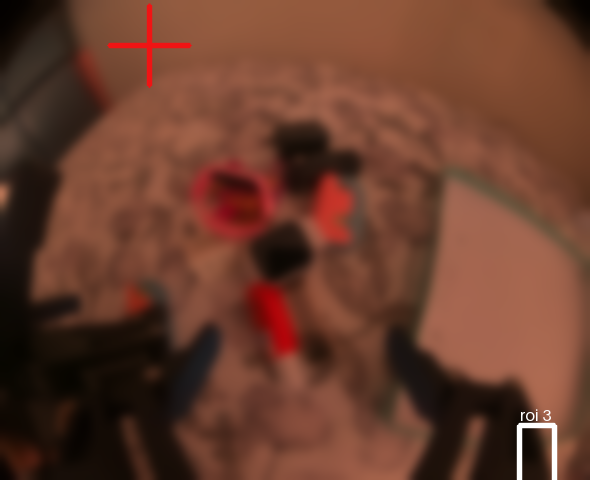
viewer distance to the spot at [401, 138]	25 cm
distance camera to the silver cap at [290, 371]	13 cm
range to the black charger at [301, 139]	21 cm
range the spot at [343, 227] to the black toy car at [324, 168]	6 cm
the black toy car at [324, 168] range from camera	20 cm
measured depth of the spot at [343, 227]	17 cm
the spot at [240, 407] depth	13 cm
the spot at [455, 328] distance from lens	14 cm
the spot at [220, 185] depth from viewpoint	19 cm
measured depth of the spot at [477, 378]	12 cm
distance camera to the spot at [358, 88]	33 cm
